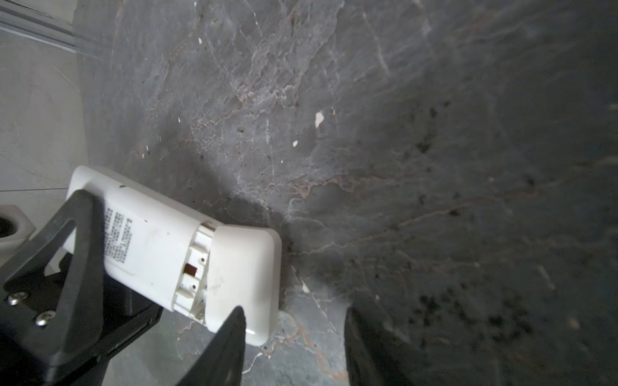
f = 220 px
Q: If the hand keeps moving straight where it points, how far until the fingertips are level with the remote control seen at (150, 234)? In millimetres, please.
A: The remote control seen at (150, 234) is 38mm ahead.
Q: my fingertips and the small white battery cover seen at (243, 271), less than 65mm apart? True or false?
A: true
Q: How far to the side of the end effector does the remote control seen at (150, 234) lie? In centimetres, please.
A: Estimate: 8cm to the left.
